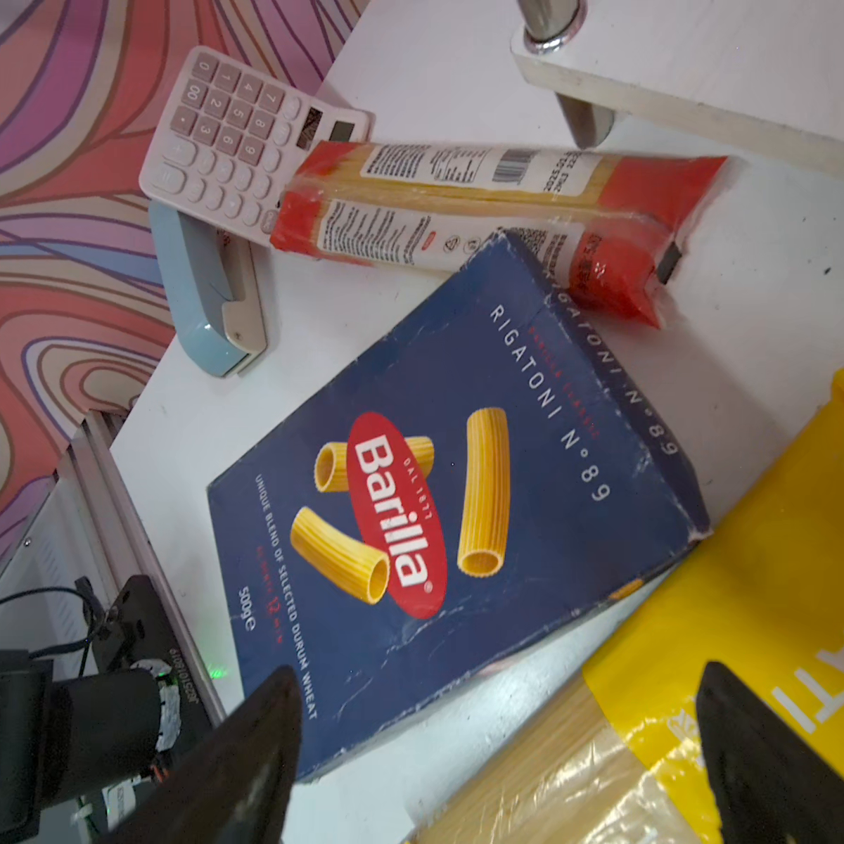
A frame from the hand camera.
**Swiping the light blue stapler away from the gripper: right or left, from the camera's view?**
left

**Annotating this image, I draw a line starting at the light blue stapler and ending at the gripper. Does it head right or left?**
right

